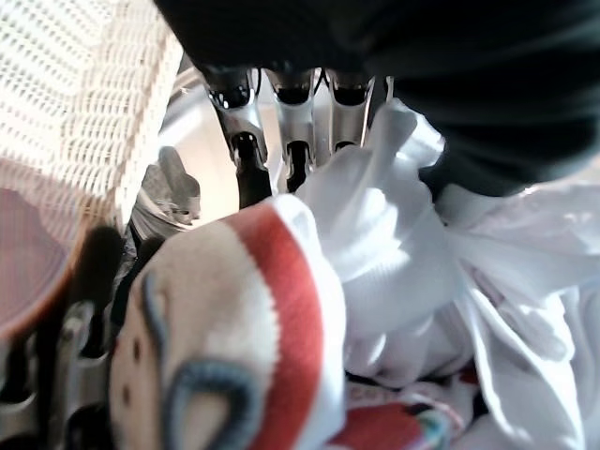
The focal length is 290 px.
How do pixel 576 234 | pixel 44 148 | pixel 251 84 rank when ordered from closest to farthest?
1. pixel 576 234
2. pixel 251 84
3. pixel 44 148

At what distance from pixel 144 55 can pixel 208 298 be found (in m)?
0.293

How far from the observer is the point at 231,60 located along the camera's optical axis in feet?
0.234

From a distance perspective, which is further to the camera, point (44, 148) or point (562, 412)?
point (44, 148)

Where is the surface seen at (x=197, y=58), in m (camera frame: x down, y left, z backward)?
(-0.046, 0.027, -0.074)

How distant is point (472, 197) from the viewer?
83 mm

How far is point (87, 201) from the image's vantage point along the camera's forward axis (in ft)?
0.762

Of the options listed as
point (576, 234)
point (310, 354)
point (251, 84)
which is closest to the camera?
point (310, 354)

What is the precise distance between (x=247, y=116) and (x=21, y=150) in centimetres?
20.8

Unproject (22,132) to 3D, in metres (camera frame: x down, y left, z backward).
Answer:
(-0.079, 0.207, -0.211)

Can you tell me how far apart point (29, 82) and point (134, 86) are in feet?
0.233

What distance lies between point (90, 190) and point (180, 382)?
0.237 meters

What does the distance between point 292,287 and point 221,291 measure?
1.5 cm

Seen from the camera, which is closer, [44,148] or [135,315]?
[135,315]

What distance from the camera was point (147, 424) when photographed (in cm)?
6.3

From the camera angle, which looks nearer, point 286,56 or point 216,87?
point 286,56

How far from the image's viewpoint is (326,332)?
0.212 feet

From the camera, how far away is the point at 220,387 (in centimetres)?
5.9

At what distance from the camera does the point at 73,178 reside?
0.766 ft

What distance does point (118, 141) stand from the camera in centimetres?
24.4

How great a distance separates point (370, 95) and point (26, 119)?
0.824ft

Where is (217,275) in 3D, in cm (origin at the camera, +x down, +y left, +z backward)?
(0.7, 1.9, -6.4)

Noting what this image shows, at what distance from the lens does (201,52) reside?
0.071 m
